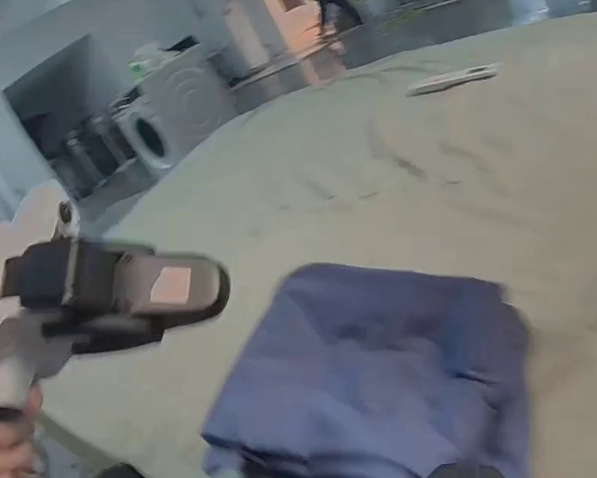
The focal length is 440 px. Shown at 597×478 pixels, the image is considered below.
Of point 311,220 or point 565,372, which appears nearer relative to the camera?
point 565,372

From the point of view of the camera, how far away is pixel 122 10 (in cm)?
669.2

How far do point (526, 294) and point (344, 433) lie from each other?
0.167 meters

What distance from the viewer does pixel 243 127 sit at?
1.360 metres

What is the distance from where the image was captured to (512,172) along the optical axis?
1.353 feet

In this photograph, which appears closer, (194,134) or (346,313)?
(346,313)

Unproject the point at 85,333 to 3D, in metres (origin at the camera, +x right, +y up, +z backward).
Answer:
(-0.116, -0.044, -0.219)

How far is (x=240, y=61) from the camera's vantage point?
303.32 inches

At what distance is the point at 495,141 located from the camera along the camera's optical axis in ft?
1.593

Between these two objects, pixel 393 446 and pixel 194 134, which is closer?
pixel 393 446

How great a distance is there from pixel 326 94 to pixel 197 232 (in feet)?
1.855

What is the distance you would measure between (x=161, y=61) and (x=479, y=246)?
3.184m

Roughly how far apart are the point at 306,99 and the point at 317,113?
0.238m

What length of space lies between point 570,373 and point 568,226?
0.486 feet

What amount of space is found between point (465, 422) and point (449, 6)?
5.680 meters

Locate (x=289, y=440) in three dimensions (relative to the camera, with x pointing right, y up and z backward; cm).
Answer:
(-1.1, -11.3, -23.8)

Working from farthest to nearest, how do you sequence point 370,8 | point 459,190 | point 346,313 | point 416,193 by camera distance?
point 370,8, point 416,193, point 459,190, point 346,313

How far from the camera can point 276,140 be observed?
0.996 m

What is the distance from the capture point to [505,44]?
2.689 feet

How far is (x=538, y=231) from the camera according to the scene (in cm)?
32.4

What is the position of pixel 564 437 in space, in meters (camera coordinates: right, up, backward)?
(0.138, -0.109, -0.188)

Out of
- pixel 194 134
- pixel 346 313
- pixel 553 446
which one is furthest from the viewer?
pixel 194 134

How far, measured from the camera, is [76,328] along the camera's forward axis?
8.60 inches
